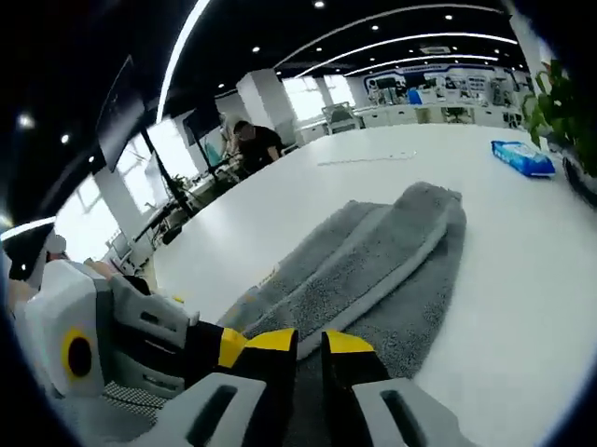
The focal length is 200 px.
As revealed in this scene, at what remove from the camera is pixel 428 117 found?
7.224 feet

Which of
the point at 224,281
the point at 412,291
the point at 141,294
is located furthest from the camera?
the point at 224,281

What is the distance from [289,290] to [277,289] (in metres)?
0.016

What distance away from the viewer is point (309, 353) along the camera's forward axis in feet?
0.407

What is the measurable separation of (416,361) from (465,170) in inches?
14.14

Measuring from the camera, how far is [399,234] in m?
0.179

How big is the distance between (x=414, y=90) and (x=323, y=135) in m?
1.715

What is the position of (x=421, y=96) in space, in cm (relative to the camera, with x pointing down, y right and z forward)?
(-206.6, 167.5, 194.7)

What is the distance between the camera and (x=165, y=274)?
1.303 ft

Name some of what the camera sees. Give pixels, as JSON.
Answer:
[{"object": "white tabletop", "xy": [486, 279]}]

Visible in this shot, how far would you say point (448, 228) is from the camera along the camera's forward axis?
6.28 inches

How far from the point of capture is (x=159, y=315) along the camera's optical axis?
0.286ft

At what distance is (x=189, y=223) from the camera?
0.688 m

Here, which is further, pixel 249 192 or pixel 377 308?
pixel 249 192

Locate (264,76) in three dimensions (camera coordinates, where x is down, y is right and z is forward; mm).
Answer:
(-3419, -889, 3068)

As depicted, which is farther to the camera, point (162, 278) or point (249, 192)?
point (249, 192)

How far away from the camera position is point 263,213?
432 millimetres

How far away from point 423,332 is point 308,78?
21.634 ft
